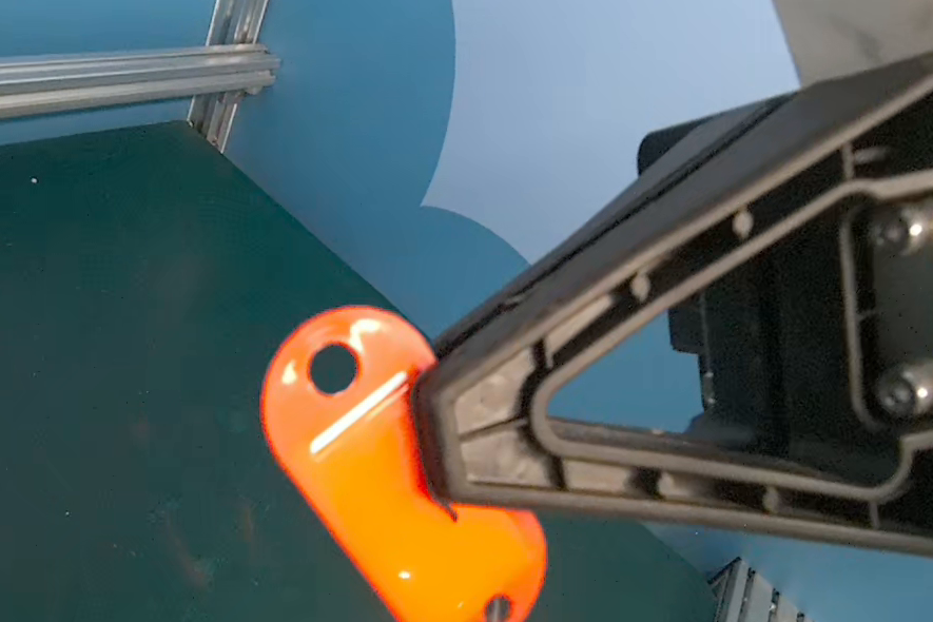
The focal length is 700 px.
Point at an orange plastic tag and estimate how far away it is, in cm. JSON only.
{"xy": [439, 559], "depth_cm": 9.5}
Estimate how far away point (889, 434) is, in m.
0.100
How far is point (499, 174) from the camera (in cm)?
66.7
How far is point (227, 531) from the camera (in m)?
0.462
